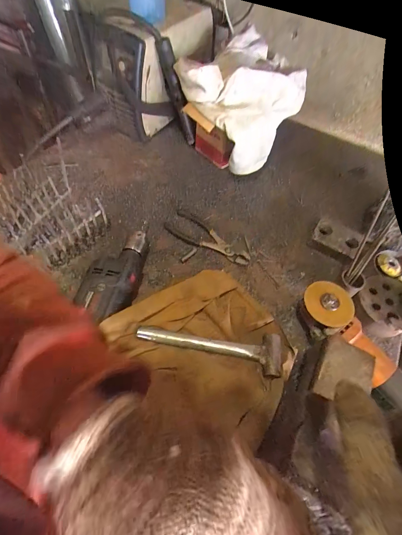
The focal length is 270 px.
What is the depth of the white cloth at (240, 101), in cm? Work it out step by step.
Edges: (181, 57), (252, 173)
Actual span across the view ≈ 30.8 cm
Apparent span = √((252 − 181)² + (173 − 57)²) = 136 px
Depth = focal length × actual span / apparent span = 270 × 30.8 / 136 = 61.1 cm
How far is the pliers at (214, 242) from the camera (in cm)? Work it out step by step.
Edges: (176, 213), (250, 260)
Actual span across the view ≈ 19.5 cm
Apparent span = √((250 − 176)² + (260 − 213)²) = 88 px
Depth = focal length × actual span / apparent span = 270 × 19.5 / 88 = 59.8 cm
